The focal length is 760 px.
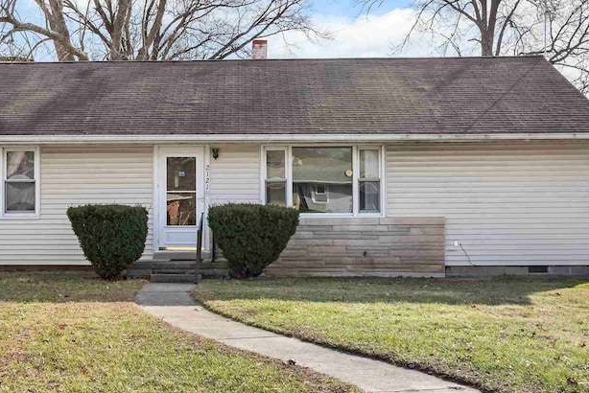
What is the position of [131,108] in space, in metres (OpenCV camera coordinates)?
(-3.31, -1.79, 15.40)

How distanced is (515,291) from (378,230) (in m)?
3.03

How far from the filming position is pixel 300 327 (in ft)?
27.0

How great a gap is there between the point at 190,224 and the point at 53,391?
922 cm

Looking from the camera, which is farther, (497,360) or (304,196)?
(304,196)

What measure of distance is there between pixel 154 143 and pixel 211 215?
2.18 metres

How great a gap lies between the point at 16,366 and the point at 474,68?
552 inches

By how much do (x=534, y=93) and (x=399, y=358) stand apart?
35.8 ft

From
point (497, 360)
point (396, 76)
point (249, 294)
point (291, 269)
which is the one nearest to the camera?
point (497, 360)

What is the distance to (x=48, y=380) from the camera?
5.86 metres

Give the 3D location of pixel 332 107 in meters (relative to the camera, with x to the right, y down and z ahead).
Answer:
(0.77, -1.81, 15.55)

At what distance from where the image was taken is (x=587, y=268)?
1508 centimetres

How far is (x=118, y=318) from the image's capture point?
877 cm

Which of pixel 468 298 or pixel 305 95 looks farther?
pixel 305 95

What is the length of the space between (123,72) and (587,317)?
11907mm

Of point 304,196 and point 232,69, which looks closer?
point 304,196

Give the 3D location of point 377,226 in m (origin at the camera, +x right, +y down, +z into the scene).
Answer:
(1.56, 0.57, 14.48)

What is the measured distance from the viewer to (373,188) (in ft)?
48.9

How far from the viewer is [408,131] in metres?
14.5

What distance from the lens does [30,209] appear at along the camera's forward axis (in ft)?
48.1

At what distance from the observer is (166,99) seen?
15.9 meters

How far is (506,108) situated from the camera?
1544 centimetres

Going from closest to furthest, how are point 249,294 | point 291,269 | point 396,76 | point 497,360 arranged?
1. point 497,360
2. point 249,294
3. point 291,269
4. point 396,76
